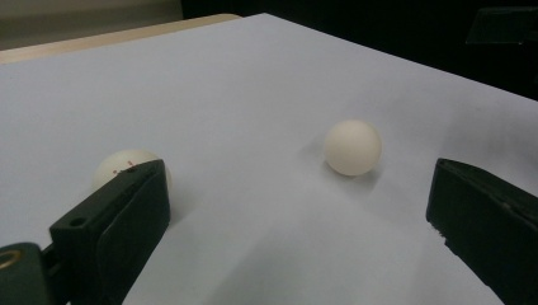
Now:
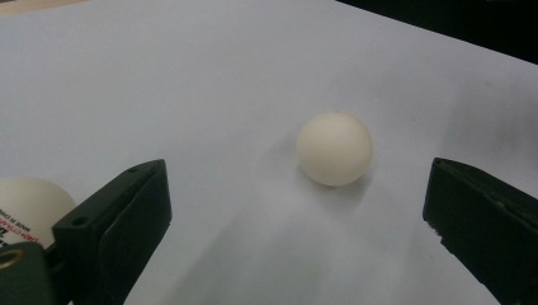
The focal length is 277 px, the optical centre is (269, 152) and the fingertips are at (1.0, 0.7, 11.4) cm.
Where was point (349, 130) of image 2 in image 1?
[365, 131]
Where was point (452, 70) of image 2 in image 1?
[448, 97]
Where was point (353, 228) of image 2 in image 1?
[368, 206]
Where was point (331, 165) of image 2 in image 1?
[351, 157]
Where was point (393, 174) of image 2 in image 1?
[399, 171]
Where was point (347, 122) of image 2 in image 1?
[363, 126]
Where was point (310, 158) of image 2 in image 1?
[334, 152]
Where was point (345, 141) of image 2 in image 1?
[362, 139]
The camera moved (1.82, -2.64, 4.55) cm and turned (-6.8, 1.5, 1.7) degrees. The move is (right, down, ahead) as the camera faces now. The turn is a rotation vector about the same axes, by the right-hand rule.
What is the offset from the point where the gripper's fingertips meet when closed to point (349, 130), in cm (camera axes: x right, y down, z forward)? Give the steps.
Same point in image 1: (365, 131)
Lens distortion: small
Corrected for the turn = (365, 131) rotated by (6.8, -1.5, -1.7) degrees = (357, 95)
Disparity in y = 95 - 130 = -35 px
Pixels from centre = 95 - 152 = -57 px
Depth = (focal length * move down - pixels from centre * move ahead) / disparity = (277 * (-2.64) - (-57) * 4.55) / (-35) = (-731.28 - (-259.35)) / (-35) = -471.93 / (-35) = 13.5 cm
Right of the camera = (x - centre x) * depth / focal length = (349 - 269) * 13.5 / 277 = 3.9 cm
Down from the camera = (y - centre y) * depth / focal length = (130 - 152) * 13.5 / 277 = -1.1 cm
From the fingertips = (right, down, depth) - fingertips = (3.9, -1.1, 13.5) - (1.0, 0.7, 11.4) = (2.9, -1.8, 2.1) cm
Is that point where the fingertips would close? no
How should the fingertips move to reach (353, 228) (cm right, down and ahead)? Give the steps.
Same point in image 1: (368, 206)
Lens distortion: small
Corrected for the turn = (368, 206) rotated by (6.8, -1.5, -1.7) degrees = (360, 169)
Disparity in y = 169 - 228 = -59 px
Pixels from centre = 169 - 152 = 17 px
Depth = (focal length * move down - pixels from centre * move ahead) / disparity = (277 * (-2.64) - 17 * 4.55) / (-59) = (-731.28 - 77.35) / (-59) = -808.63 / (-59) = 13.7 cm
Right of the camera = (x - centre x) * depth / focal length = (353 - 269) * 13.7 / 277 = 4.2 cm
Down from the camera = (y - centre y) * depth / focal length = (228 - 152) * 13.7 / 277 = 3.8 cm
From the fingertips = (right, down, depth) - fingertips = (4.2, 3.8, 13.7) - (1.0, 0.7, 11.4) = (3.2, 3.1, 2.3) cm
Is that point where the fingertips would close? no
